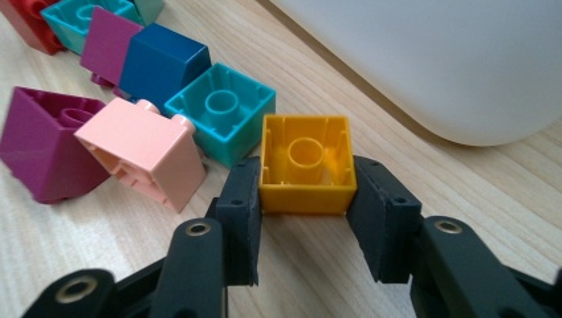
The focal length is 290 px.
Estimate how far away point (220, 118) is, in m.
0.111
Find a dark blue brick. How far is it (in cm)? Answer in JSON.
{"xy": [162, 62], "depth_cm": 11.6}
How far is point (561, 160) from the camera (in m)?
0.129
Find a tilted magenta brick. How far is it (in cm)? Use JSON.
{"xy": [45, 142], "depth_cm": 9.8}
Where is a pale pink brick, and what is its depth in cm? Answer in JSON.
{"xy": [142, 150], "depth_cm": 9.0}
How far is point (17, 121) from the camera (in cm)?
10.3
